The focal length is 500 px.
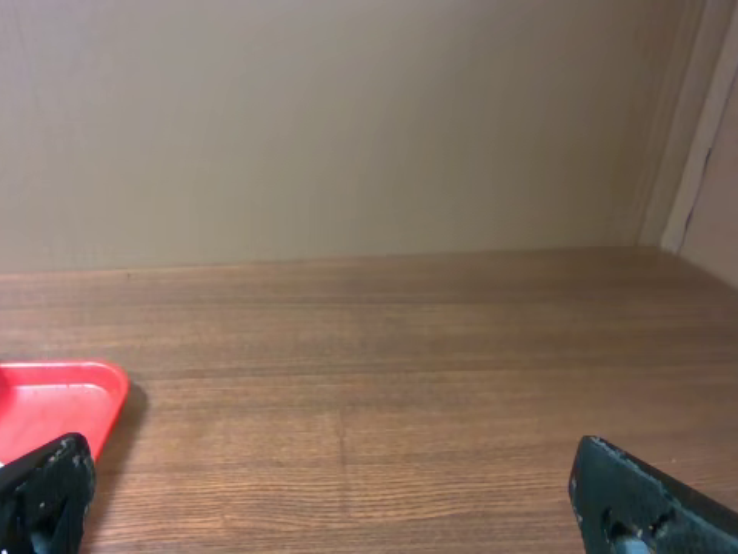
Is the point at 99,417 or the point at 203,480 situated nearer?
the point at 203,480

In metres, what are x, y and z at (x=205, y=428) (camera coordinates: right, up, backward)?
(-0.119, -0.110, -0.355)

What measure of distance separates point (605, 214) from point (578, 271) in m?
0.11

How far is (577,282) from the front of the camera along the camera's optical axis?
0.60m

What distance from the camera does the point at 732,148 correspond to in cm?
62.4

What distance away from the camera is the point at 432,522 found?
11.70 inches

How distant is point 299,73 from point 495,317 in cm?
33.6

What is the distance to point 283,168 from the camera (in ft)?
1.91

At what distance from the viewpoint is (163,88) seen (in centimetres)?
52.0

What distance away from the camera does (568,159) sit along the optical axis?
2.111ft

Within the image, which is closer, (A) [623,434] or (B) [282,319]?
(A) [623,434]

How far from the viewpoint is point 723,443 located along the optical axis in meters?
0.37

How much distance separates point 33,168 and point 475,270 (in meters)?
0.53

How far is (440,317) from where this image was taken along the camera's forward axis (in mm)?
519

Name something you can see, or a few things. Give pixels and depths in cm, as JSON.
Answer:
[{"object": "tray", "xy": [31, 403], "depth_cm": 36.3}]

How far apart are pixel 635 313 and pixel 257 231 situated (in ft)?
1.42

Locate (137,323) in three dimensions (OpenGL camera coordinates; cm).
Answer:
(-23.0, -4.7, -47.9)

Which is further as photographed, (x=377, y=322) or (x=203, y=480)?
(x=377, y=322)
